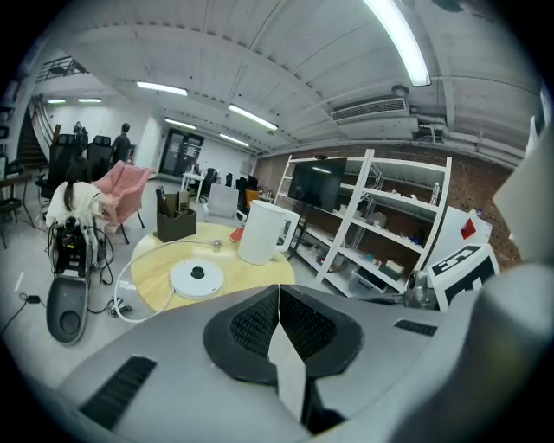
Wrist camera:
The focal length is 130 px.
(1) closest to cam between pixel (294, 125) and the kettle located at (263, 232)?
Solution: The kettle located at (263, 232) is the nearer one.
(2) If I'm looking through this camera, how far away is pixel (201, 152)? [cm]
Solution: The depth is 514.6 cm.
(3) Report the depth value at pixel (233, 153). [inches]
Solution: Roughly 225.1 in.
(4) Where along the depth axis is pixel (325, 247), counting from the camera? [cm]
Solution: Looks like 243.0 cm.
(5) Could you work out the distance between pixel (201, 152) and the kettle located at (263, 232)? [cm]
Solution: About 661.0 cm apart.
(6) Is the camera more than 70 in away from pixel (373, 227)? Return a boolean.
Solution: false
